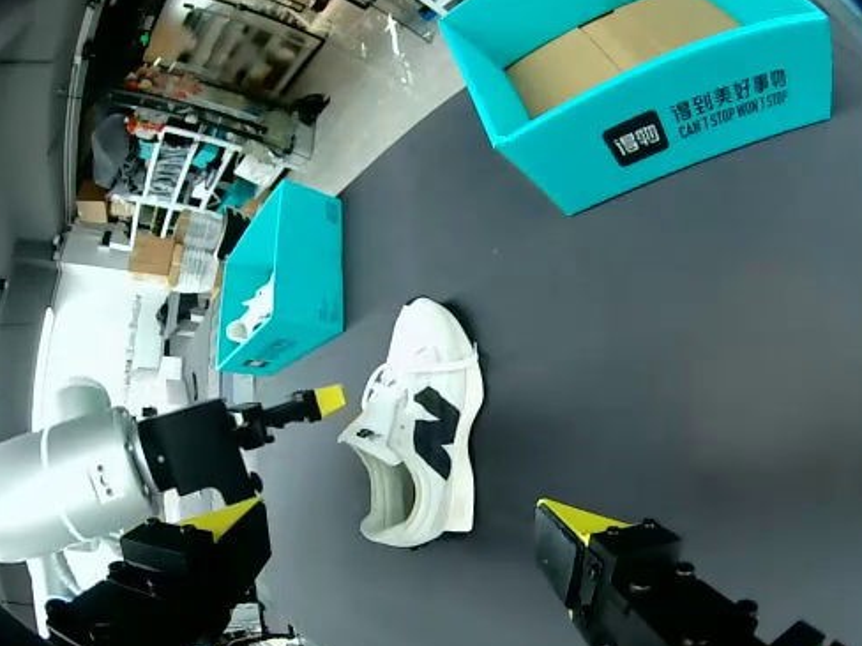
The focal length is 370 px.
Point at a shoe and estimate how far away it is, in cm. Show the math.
Pixel: (424, 422)
Edge pixels: (400, 548), (421, 296)
Size in the image = sqrt((421 - 400)^2 + (548 - 296)^2) = 253 px
Real size ≈ 28.8 cm
Depth = focal length * real size / size in the image = 370 * 28.8 / 253 = 42.1 cm
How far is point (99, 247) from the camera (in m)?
3.528
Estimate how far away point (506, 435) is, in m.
0.387
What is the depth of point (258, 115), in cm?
254.9
